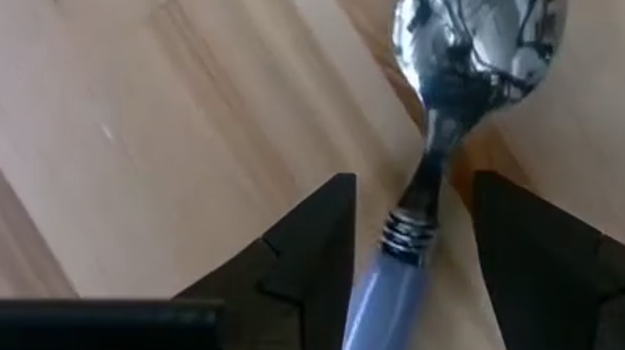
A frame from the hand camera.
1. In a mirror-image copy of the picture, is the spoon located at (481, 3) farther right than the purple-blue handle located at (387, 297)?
no
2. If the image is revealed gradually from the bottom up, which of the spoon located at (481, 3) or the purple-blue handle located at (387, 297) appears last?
the spoon
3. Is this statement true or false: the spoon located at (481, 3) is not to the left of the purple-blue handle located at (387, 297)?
true
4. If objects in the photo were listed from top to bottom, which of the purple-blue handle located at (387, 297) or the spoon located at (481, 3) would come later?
the purple-blue handle
